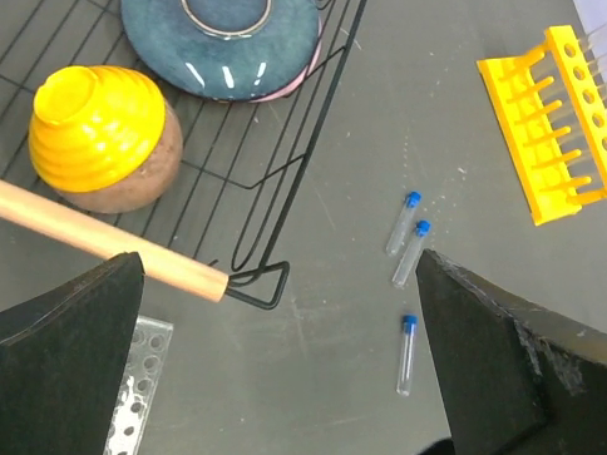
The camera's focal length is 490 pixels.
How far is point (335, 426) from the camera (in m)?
0.49
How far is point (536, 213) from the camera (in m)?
0.64
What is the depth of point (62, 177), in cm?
40.0
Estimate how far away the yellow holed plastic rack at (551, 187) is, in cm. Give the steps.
True size ≈ 21.3 cm
Opposite edges: (530, 51), (585, 203)
Apparent size = √((585 − 530)² + (203 − 51)²) = 162 px
Distance from the camera = focal length × true size / apparent size = 490 × 21.3 / 162 = 64.4 cm
